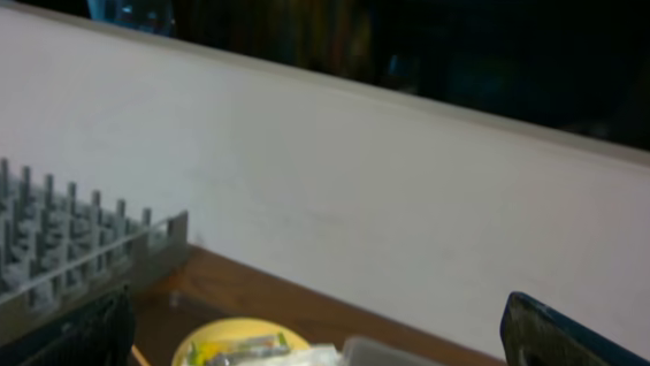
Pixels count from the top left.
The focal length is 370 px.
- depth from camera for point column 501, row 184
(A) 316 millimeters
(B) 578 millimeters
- B
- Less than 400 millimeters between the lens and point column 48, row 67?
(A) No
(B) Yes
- A
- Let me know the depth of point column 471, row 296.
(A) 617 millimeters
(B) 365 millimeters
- A
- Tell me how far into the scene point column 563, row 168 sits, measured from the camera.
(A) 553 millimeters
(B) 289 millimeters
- A
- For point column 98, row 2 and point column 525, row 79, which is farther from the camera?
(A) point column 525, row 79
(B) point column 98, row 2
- B
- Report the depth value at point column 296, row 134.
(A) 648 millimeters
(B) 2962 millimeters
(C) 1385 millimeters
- A
